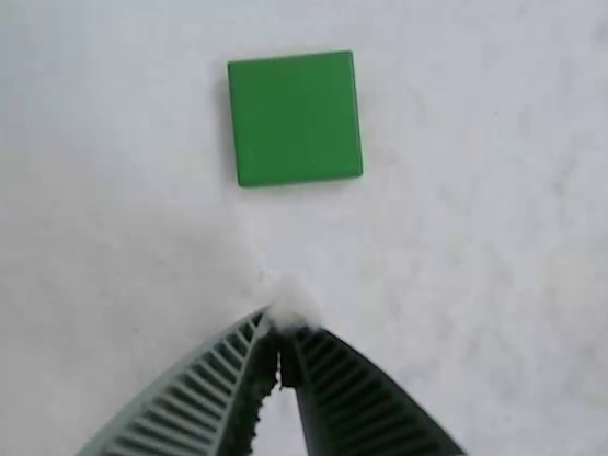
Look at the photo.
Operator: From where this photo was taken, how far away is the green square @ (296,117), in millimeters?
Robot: 136
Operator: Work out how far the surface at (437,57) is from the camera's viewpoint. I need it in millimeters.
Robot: 147
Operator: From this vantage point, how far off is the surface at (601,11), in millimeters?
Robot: 145
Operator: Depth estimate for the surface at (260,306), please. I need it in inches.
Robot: 5.8
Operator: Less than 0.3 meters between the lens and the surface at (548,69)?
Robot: yes
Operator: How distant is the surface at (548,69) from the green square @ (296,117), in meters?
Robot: 0.075
